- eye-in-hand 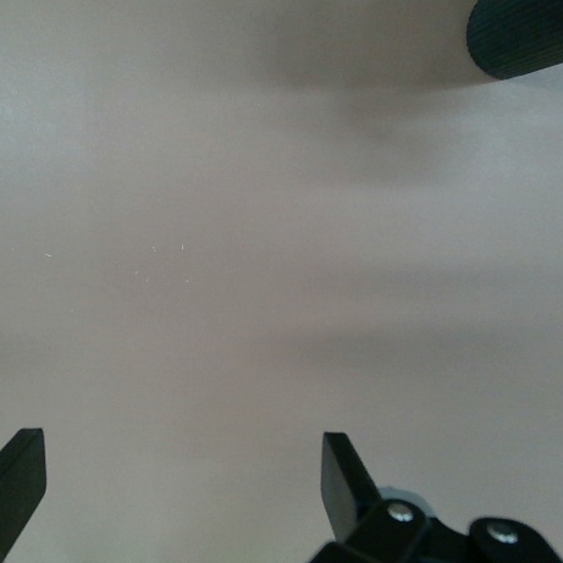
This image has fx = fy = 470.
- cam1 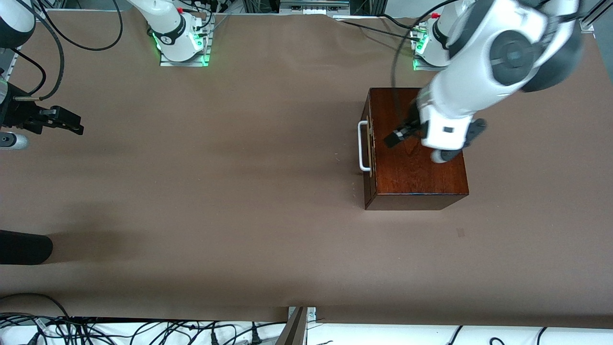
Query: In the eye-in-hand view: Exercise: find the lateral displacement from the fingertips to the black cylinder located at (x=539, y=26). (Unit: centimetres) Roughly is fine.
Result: right by 27 cm
